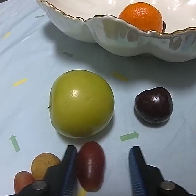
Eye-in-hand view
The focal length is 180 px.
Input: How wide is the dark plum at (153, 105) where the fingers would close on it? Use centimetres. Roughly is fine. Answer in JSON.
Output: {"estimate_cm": 3}
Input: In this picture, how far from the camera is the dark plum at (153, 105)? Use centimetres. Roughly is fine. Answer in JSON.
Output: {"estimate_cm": 13}
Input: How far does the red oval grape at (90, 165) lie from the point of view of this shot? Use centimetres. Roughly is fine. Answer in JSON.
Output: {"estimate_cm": 11}
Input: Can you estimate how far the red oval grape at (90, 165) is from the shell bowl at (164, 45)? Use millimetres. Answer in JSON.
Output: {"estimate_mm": 100}
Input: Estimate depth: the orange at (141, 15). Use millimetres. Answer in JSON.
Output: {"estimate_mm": 159}
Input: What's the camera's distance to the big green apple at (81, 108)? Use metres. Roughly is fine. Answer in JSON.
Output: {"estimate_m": 0.11}
